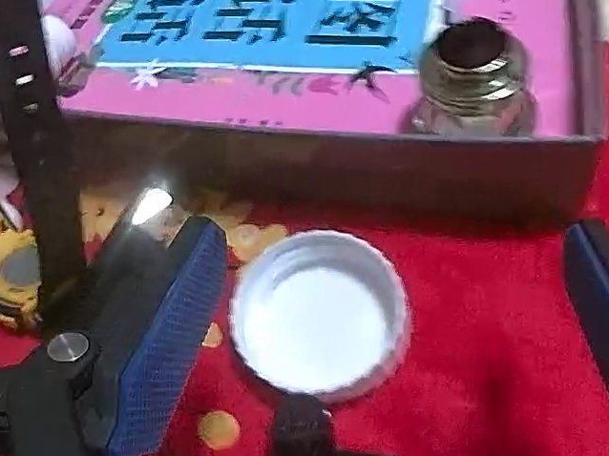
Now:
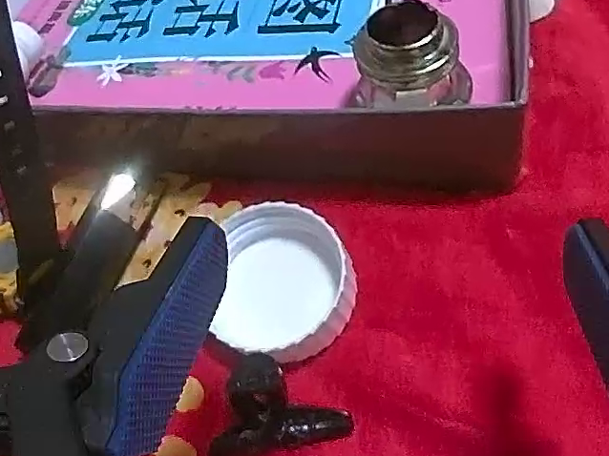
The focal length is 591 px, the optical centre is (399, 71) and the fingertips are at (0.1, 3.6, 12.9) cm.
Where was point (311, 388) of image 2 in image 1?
[359, 431]
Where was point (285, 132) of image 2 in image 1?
[334, 150]
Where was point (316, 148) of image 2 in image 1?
[368, 171]
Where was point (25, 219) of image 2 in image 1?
[48, 228]
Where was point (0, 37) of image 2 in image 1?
[29, 30]
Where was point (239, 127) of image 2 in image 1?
[284, 143]
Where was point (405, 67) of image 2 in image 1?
[472, 91]
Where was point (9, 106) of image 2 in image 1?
[35, 103]
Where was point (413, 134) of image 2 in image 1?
[475, 162]
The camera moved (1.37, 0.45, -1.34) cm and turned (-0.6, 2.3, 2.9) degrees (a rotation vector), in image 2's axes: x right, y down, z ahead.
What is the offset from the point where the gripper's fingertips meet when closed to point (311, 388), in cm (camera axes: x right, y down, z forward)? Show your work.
Same point in image 1: (359, 431)
Lens distortion: too large to triangulate
Depth ≈ 15.3 cm
Right of the camera ≈ -2.6 cm
Down from the camera ≈ 9.2 cm
From the fingertips = (right, down, depth) - fingertips = (-2.6, 9.2, 15.3) - (0.1, 3.6, 12.9) = (-2.7, 5.6, 2.4) cm
Between the fingers? no
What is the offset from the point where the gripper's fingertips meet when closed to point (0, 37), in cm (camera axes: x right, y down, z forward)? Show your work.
Same point in image 1: (29, 30)
Lens distortion: too large to triangulate
Depth ≈ 13.5 cm
Right of the camera ≈ -11.0 cm
Down from the camera ≈ -0.9 cm
From the fingertips = (right, down, depth) - fingertips = (-11.0, -0.9, 13.5) - (0.1, 3.6, 12.9) = (-11.1, -4.5, 0.6) cm
Between the fingers? no
